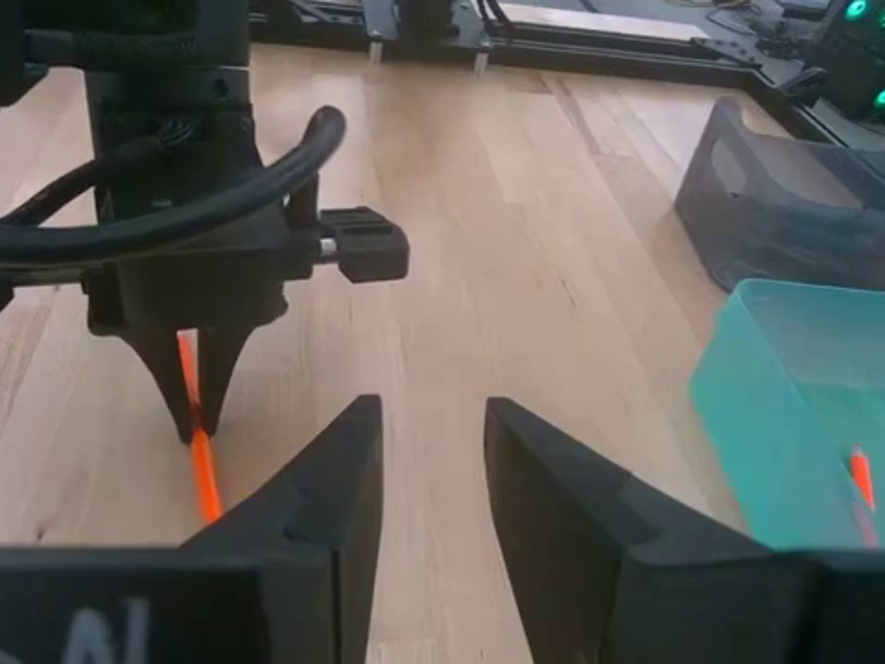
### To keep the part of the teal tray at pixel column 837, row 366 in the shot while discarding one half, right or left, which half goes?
left

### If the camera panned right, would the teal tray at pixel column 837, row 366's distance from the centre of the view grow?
no

